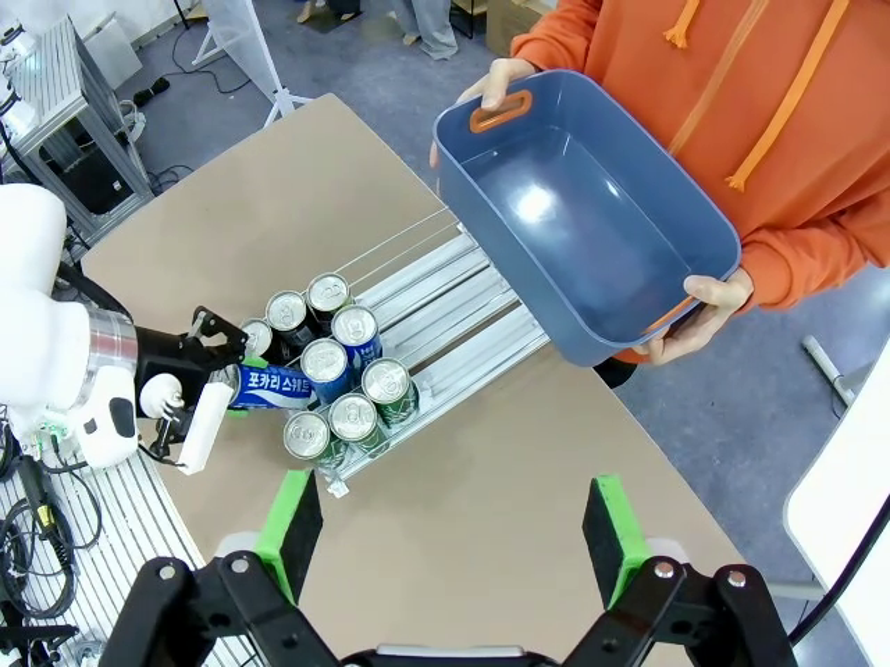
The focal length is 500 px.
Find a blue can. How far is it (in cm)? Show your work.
Position in the image: (353, 325)
Edges: (344, 346), (377, 328)
Apparent size = sqrt((377 - 344)**2 + (346 - 328)**2) = 38 px
Actual size ~ 4.2 cm
Distance from the camera = focal length * actual size / apparent size = 500 * 4.2 / 38 = 55.3 cm
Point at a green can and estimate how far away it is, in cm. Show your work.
Position in the image: (310, 441)
Edges: (307, 460), (323, 420)
Apparent size = sqrt((323 - 307)**2 + (460 - 420)**2) = 43 px
Actual size ~ 4.6 cm
Distance from the camera = focal length * actual size / apparent size = 500 * 4.6 / 43 = 53.5 cm
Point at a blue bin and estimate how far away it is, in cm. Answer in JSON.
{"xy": [591, 221], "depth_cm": 53.5}
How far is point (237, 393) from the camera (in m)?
0.487
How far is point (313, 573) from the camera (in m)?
0.590
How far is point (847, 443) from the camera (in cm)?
62.6
